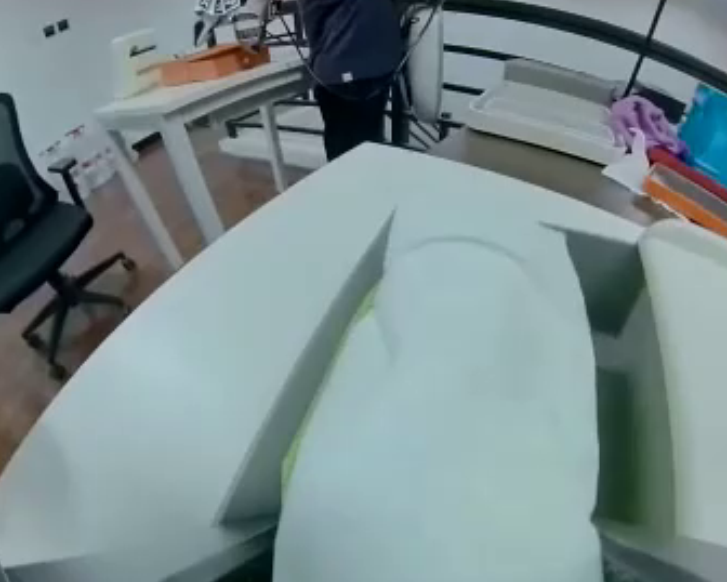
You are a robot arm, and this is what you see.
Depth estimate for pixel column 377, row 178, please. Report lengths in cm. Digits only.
31.5
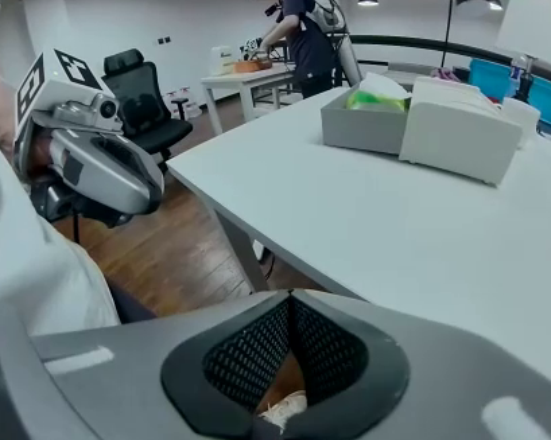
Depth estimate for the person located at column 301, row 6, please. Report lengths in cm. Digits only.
88.2
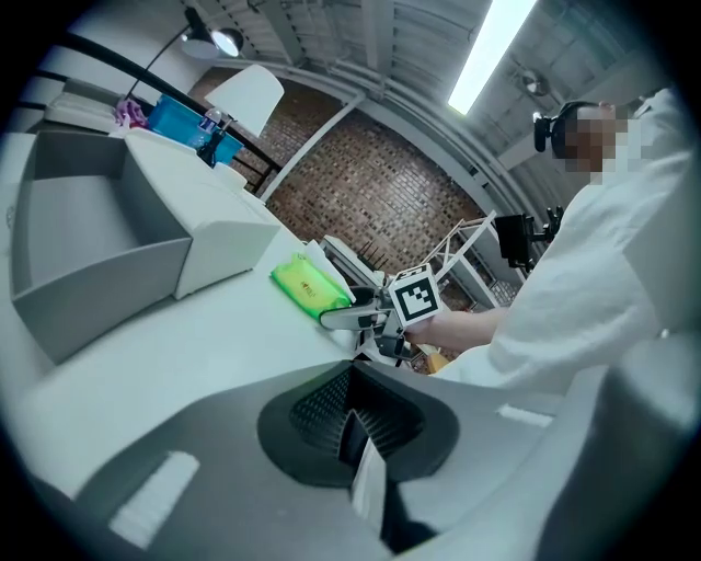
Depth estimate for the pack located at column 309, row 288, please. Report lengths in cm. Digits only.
26.0
